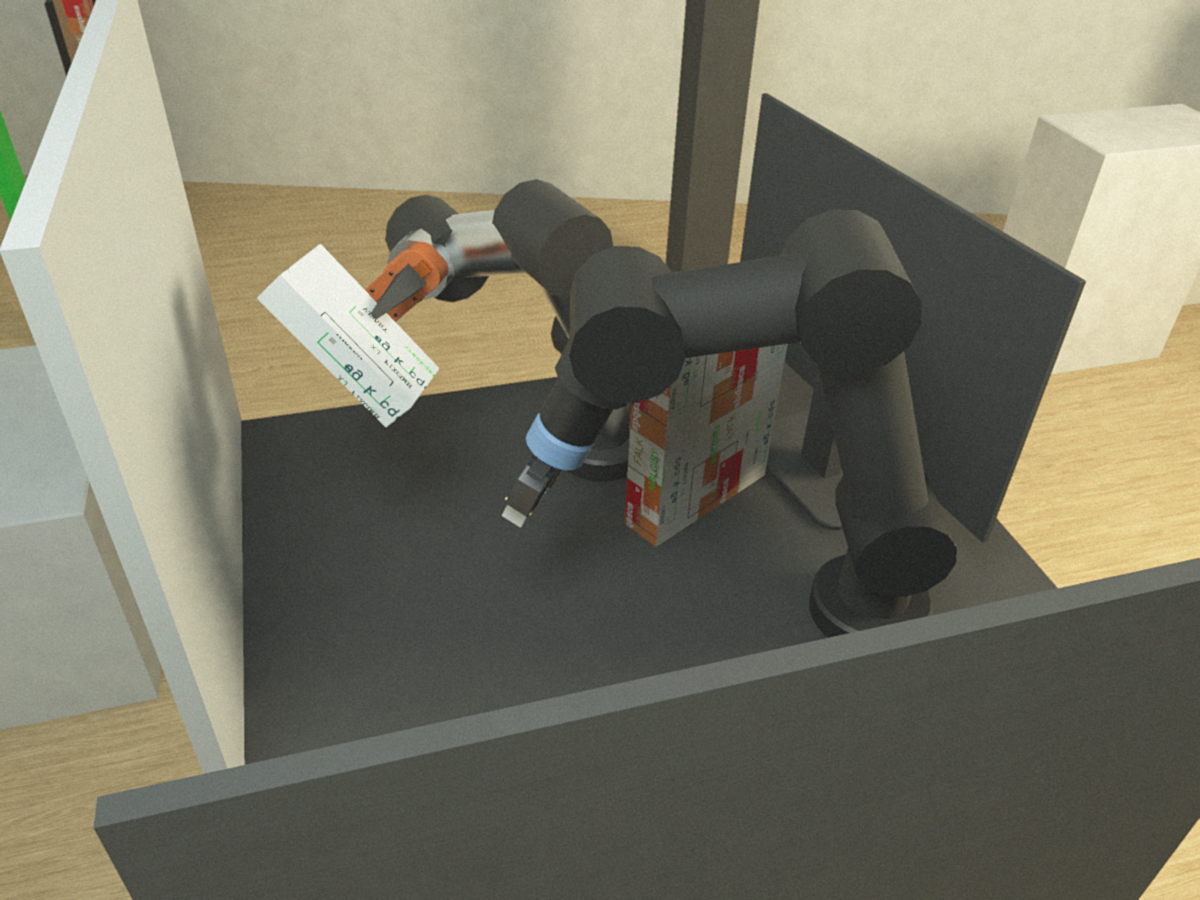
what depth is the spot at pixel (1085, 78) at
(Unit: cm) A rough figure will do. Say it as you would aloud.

three hundred twenty-five centimetres

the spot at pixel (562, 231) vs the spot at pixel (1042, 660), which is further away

the spot at pixel (562, 231)

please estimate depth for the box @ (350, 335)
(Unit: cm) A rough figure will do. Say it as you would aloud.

ninety-seven centimetres

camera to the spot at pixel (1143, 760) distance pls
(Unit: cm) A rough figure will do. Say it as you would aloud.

eighty-nine centimetres

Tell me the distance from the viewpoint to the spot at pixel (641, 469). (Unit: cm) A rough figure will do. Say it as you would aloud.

one hundred fifteen centimetres

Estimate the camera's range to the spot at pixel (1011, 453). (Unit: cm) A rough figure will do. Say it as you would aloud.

one hundred one centimetres

